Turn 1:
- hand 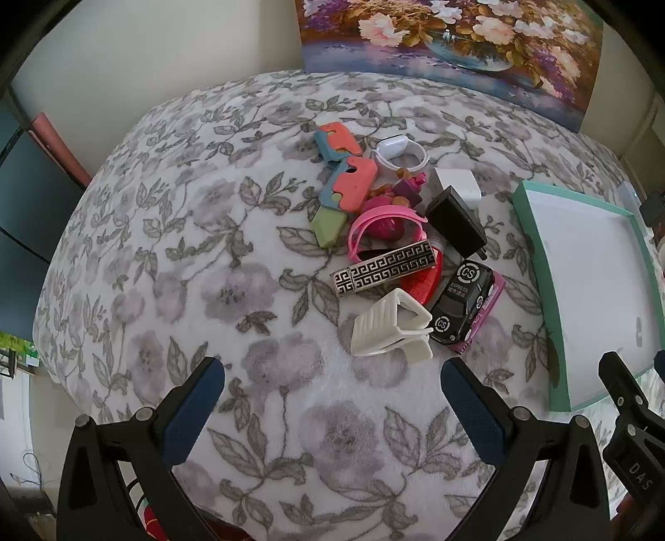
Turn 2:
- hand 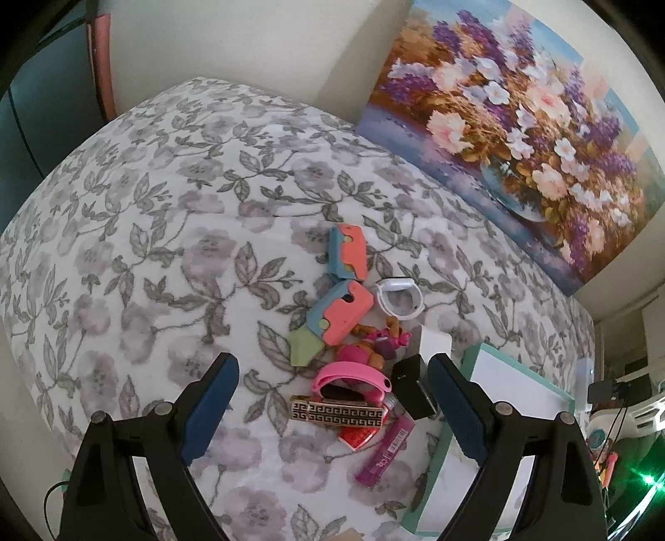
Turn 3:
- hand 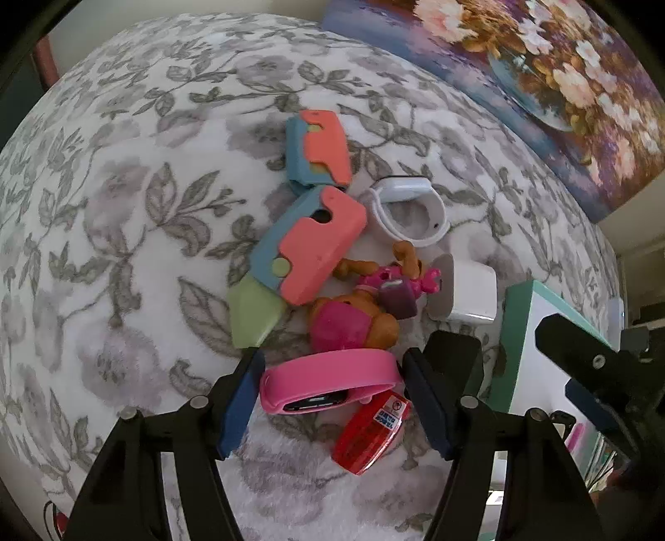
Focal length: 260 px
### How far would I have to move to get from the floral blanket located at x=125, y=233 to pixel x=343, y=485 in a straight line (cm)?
About 21.5 cm.

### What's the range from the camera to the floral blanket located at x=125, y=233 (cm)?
About 12.6 cm.

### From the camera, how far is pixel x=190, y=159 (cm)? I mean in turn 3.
About 14.6 cm.

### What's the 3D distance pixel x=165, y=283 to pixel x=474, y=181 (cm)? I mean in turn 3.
About 26.1 cm.

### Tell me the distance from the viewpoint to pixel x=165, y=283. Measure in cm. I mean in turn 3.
About 12.8 cm.

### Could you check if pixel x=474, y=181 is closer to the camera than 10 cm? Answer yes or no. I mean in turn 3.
No.

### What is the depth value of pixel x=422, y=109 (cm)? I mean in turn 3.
About 20.9 cm.

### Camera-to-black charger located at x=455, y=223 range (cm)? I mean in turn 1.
About 17.8 cm.

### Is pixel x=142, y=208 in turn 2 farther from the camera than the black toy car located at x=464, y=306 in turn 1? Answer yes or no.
Yes.

